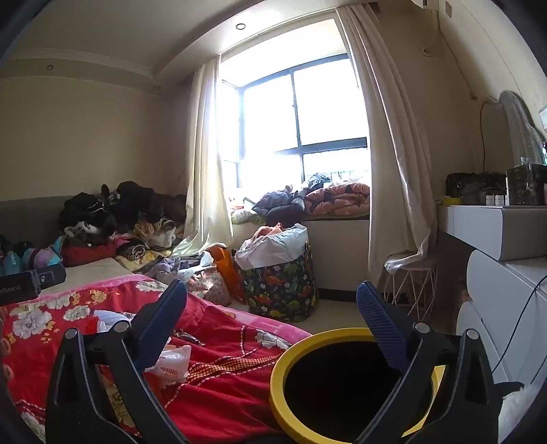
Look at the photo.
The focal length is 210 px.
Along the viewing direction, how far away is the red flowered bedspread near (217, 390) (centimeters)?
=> Depth: 23.6 cm.
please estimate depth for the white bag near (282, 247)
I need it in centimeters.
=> The depth is 128.1 cm.
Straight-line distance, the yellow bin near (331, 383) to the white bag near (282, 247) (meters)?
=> That's roughly 0.973 m.
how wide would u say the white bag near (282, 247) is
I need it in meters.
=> It's about 0.189 m across.
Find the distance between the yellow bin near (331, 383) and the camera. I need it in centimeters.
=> It's about 32.9 cm away.
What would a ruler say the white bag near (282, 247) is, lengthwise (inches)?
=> I make the white bag near (282, 247) about 20.0 in.
